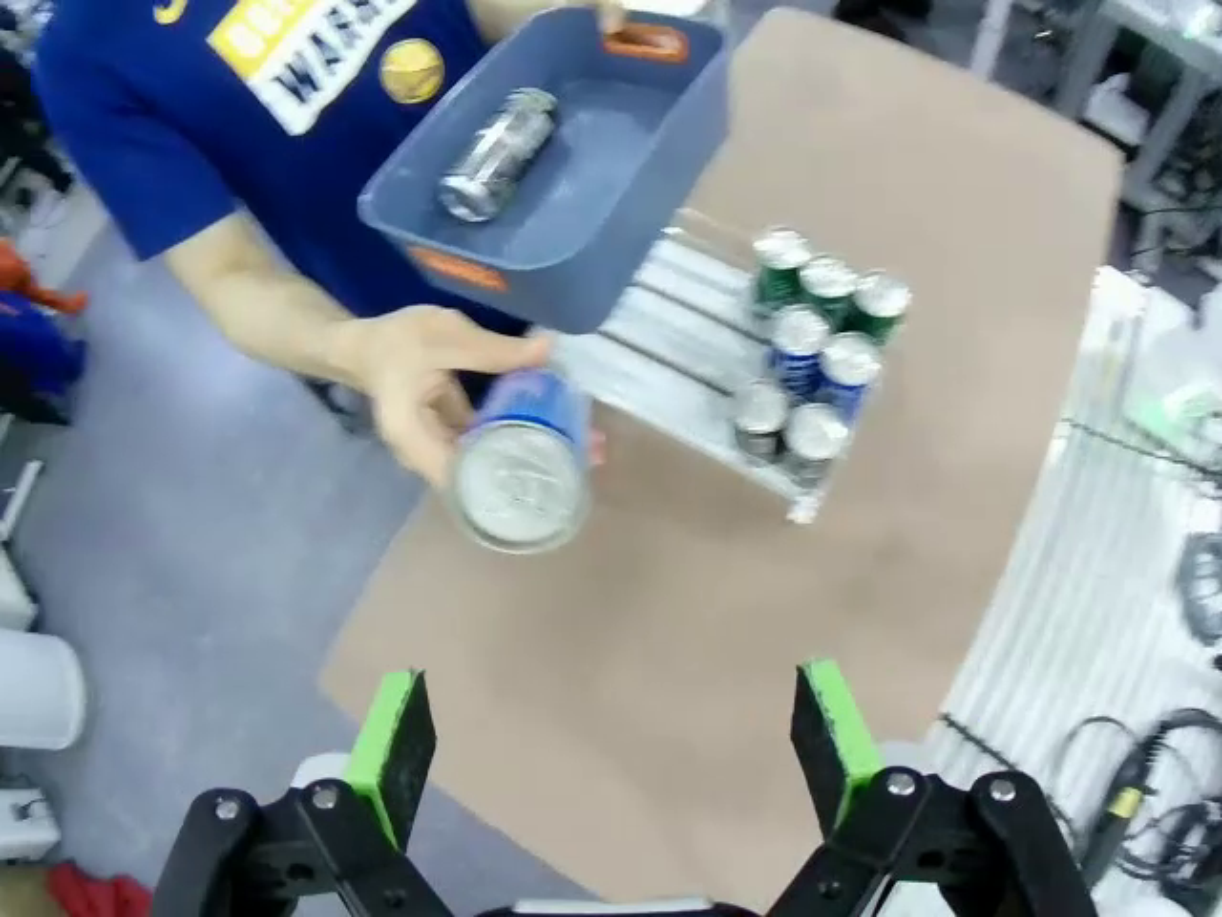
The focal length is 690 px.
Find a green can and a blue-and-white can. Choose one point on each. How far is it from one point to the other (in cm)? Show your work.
Green can: at (881, 300), depth: about 59.1 cm
Blue-and-white can: at (799, 333), depth: about 59.3 cm
Offset in the image plane: about 8.8 cm
Depth offset = 59.3 - 59.1 = 0.2 cm
Total distance = sqrt(offset in the image plane^2 + depth offset^2) = sqrt(8.8^2 + 0.2^2) = 8.8 cm
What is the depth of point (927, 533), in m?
0.662
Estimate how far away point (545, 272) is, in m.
0.413
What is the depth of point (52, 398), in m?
1.946
